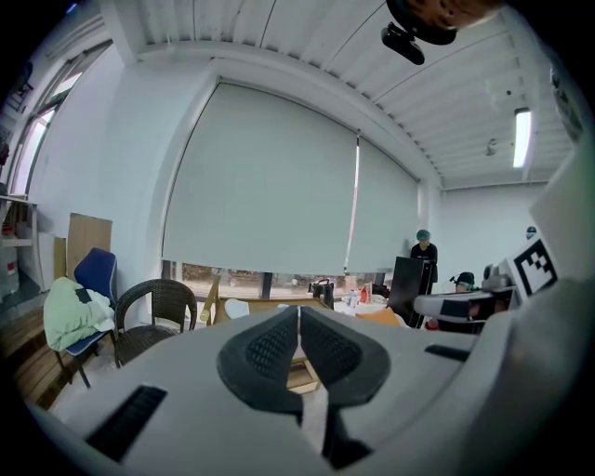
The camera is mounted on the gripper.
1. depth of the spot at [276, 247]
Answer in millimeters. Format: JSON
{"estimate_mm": 1216}
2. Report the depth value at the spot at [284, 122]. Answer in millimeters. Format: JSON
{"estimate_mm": 1197}
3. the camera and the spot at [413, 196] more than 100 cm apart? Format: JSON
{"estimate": true}
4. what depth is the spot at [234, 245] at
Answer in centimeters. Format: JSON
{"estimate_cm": 108.1}
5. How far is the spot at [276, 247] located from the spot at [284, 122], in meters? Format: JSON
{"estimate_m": 1.275}
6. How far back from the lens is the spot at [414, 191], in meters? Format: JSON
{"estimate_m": 2.230}
